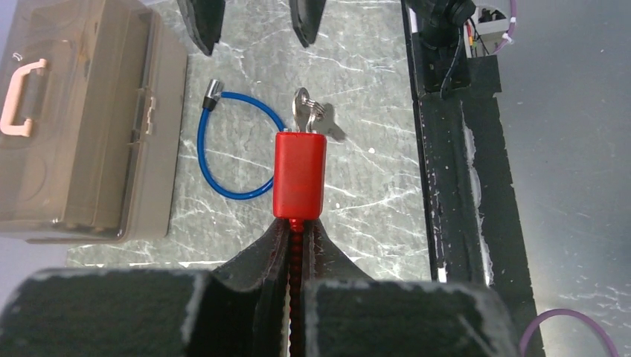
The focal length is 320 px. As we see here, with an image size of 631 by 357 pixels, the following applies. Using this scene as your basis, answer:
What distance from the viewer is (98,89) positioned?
48.3 centimetres

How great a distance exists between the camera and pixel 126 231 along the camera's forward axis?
1.623 ft

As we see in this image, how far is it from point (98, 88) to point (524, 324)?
69.3 cm

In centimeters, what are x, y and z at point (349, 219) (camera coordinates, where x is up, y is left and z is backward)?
(-6.2, -5.6, -51.8)

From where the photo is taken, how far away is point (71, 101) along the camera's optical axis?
1.516ft

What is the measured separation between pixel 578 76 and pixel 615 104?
6.1 centimetres

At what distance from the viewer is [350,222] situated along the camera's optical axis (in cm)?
51.7

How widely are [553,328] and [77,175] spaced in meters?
0.671

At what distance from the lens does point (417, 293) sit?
33mm

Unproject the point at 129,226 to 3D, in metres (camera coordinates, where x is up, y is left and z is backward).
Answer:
(-0.072, 0.290, -0.500)

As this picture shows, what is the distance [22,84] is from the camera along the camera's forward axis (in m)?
0.480

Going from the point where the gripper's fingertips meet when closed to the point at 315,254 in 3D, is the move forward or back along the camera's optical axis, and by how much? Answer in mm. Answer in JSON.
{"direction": "back", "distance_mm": 57}

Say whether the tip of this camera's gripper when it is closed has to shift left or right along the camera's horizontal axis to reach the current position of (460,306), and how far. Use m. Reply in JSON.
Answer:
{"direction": "right", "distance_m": 0.021}

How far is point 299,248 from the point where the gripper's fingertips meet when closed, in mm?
52

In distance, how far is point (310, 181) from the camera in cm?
11.2

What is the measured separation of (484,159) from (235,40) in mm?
526

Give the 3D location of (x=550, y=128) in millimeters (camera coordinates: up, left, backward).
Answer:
(77, -346, -466)

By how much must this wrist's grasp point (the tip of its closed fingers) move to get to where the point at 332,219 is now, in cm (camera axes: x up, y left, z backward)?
(-4.6, -3.6, -37.5)

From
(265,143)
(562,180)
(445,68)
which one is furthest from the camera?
(265,143)

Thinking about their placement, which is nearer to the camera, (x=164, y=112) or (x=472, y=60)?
(x=472, y=60)

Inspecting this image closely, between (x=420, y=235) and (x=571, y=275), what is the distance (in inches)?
7.71

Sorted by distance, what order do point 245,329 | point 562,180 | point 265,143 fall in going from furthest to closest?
point 265,143 > point 562,180 > point 245,329

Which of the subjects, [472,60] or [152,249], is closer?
[472,60]

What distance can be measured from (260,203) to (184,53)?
0.372 meters

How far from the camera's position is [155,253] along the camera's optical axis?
599 millimetres

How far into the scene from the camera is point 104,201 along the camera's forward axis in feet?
1.583

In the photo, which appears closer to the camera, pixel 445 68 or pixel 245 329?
pixel 245 329
